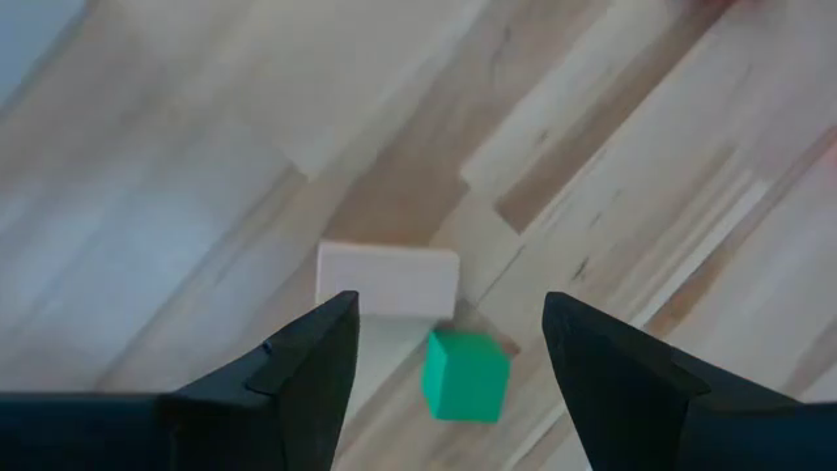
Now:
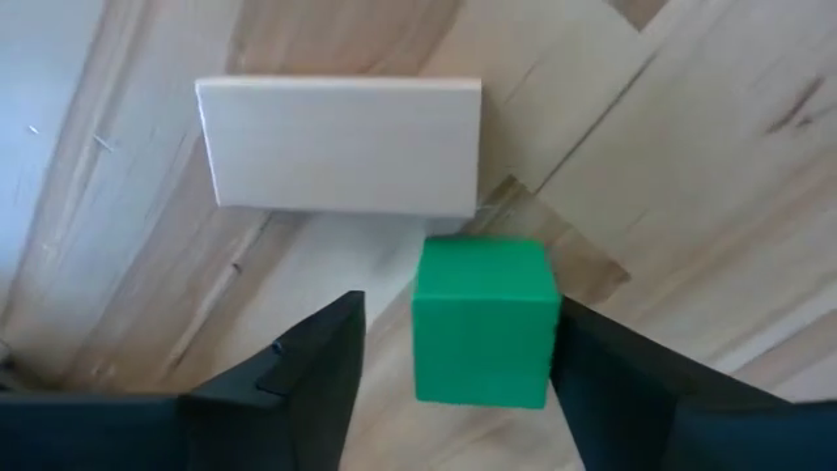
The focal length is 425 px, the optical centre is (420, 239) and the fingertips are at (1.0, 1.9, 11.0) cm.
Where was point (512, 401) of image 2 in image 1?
[481, 416]
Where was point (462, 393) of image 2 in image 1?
[457, 411]
